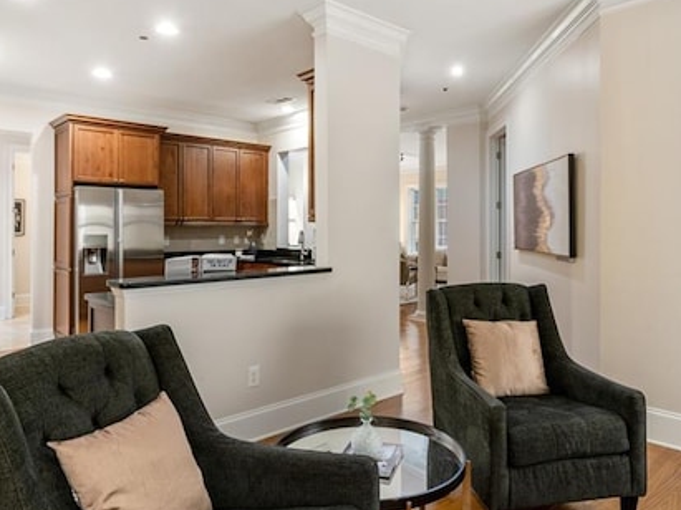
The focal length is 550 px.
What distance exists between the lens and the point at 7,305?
777 centimetres

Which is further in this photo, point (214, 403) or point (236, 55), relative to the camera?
point (236, 55)

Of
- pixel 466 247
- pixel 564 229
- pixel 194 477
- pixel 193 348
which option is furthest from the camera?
pixel 466 247

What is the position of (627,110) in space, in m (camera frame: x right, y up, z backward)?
(1.72, 0.87, -3.24)

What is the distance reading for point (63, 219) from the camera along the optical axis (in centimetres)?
566

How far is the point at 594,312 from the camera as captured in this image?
11.4ft

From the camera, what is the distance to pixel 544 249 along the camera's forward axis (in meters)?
4.30

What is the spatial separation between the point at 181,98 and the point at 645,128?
4.76m

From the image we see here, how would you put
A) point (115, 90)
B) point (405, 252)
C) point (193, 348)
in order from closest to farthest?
point (193, 348), point (115, 90), point (405, 252)

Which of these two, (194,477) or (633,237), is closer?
(194,477)

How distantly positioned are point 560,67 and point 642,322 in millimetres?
1987

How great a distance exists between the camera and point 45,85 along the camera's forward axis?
553 centimetres

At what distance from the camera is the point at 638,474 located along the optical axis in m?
2.22

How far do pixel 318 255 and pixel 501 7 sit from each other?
2032 millimetres

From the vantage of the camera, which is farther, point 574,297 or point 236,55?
point 236,55

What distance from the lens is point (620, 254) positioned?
10.8 ft

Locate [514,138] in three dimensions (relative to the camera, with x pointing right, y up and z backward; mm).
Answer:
(1725, 1157, -5379)

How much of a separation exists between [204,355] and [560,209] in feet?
8.59

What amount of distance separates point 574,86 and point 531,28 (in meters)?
0.56

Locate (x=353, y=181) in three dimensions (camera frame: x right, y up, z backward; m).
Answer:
(0.09, 0.51, -3.80)

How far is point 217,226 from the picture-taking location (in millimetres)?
7261

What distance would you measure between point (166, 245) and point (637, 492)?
5748 millimetres

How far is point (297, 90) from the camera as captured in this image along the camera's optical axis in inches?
227
